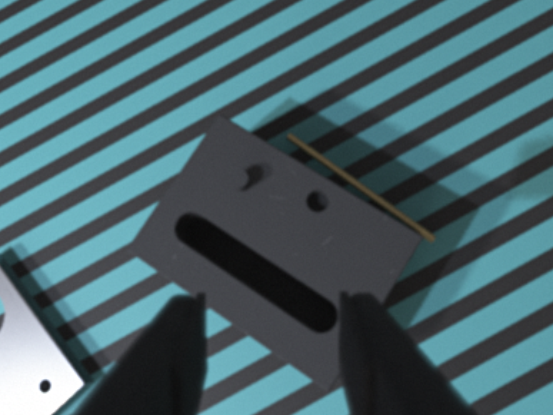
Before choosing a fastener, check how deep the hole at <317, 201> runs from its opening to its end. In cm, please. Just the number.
0.6
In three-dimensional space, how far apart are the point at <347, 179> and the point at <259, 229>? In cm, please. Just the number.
5.4
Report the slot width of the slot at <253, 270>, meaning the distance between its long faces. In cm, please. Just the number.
1.3
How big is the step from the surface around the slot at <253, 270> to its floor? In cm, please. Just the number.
2.2
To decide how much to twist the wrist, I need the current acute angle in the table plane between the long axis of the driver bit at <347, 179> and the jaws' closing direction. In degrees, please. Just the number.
39
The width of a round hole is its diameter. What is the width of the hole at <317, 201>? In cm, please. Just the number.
0.9
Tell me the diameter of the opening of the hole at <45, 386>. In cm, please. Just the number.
0.6
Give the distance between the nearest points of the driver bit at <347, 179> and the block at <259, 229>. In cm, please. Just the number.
0.6
